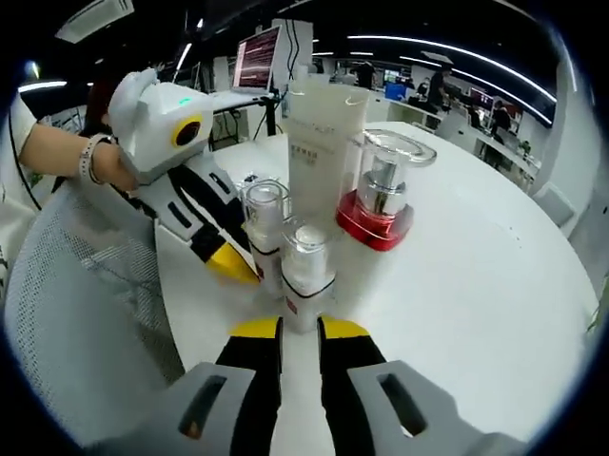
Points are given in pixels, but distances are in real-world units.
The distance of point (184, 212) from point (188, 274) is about 10.8 centimetres.
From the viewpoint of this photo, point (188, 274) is 21.4 centimetres away.
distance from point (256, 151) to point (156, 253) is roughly 35.0 centimetres
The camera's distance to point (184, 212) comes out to 14.3 centimetres.
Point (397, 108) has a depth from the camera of 204.7 centimetres.
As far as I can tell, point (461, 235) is 26.4 centimetres from the camera.
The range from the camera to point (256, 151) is 48.0 centimetres.
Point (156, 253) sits 23.6 centimetres from the camera.
